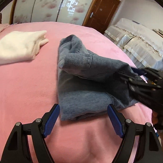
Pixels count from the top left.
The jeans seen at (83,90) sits 0.170m from the camera.
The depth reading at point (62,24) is 0.891m.
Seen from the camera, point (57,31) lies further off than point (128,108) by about 0.341m.
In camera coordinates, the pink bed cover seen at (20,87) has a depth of 0.164m.
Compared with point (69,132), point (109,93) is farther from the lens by 0.057m.
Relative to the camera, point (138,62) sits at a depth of 0.951m.
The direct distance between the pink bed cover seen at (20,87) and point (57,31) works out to 0.620m.
